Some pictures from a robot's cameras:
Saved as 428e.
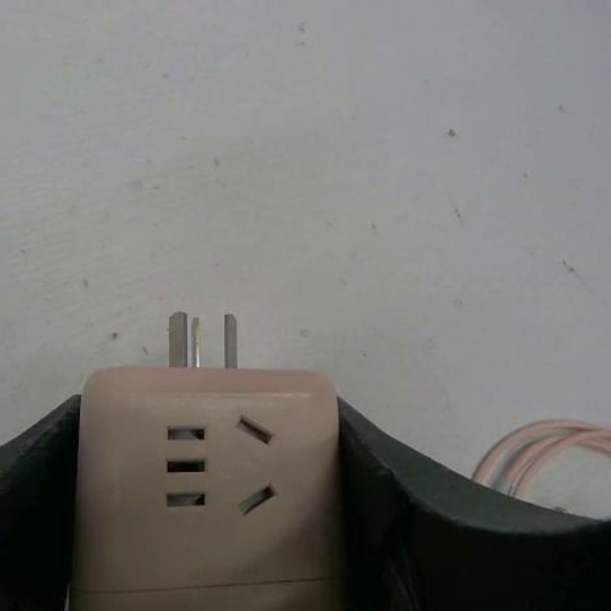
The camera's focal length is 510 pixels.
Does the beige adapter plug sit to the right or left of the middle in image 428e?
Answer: Left
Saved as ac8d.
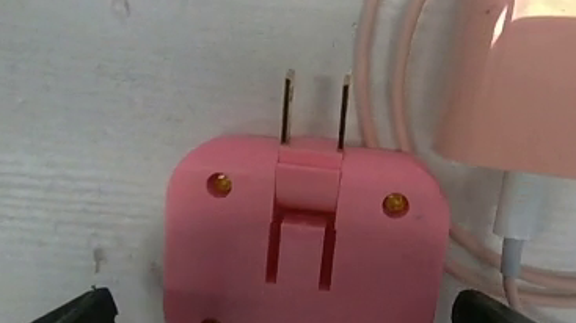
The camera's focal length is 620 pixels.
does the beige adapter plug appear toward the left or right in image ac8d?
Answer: Right
